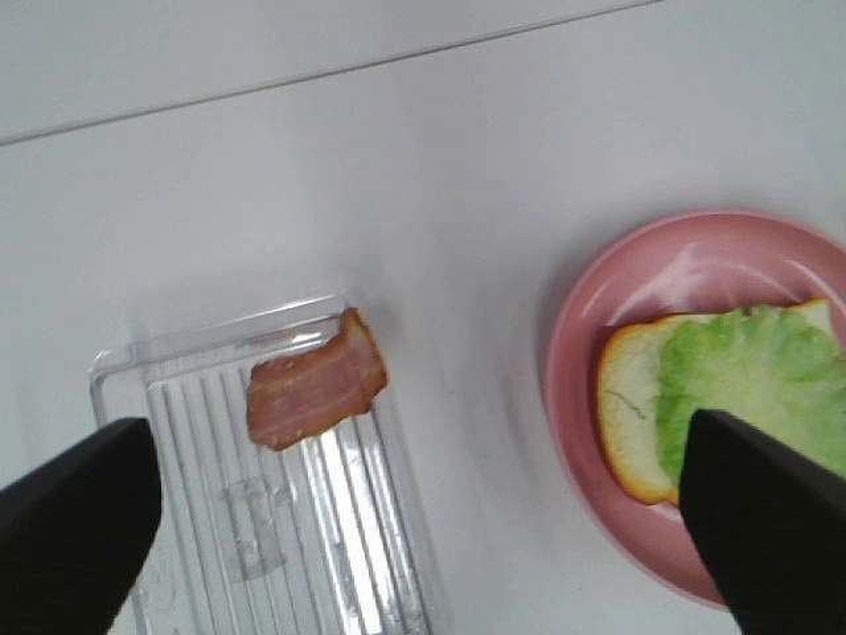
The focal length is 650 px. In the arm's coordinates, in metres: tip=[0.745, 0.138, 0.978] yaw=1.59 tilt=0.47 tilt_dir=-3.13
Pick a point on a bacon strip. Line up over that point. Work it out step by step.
Bacon strip: at (309, 390)
Where the gripper would land: (407, 391)
Offset right in the image ~ -0.055 m
Offset up in the image ~ 0.000 m
Image right, in the arm's axes = (cos(yaw), sin(yaw)) = (cos(1.59), sin(1.59)) = (-0.019, 1.000)
Image up, in the arm's axes = (-sin(yaw), cos(yaw)) = (-1.000, -0.019)
Move = offset right * image right + offset up * image up = -0.055 * (-0.019, 1.000) + 0.000 * (-1.000, -0.019) = (0.001, -0.055) m
Goal = tip + move = (0.745, 0.138) + (0.001, -0.055) = (0.746, 0.083) m
Distance to move = sqrt(0.001**2 + (-0.055)**2) = 0.055 m
Already lined up (within 0.02 m)? 0.055 >= 0.02, so no
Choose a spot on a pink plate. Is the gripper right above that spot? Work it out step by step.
Pink plate: at (709, 261)
Where the gripper would land: (407, 391)
Offset right in the image ~ 0.172 m
Offset up in the image ~ 0.077 m
Image right, in the arm's axes = (cos(yaw), sin(yaw)) = (cos(1.59), sin(1.59)) = (-0.019, 1.000)
Image up, in the arm's axes = (-sin(yaw), cos(yaw)) = (-1.000, -0.019)
Move = offset right * image right + offset up * image up = 0.172 * (-0.019, 1.000) + 0.077 * (-1.000, -0.019) = (-0.080, 0.171) m
Goal = tip + move = (0.745, 0.138) + (-0.080, 0.171) = (0.665, 0.309) m
Distance to move = sqrt((-0.080)**2 + 0.171**2) = 0.189 m
Lined up (within 0.02 m)? 0.189 >= 0.02, so no
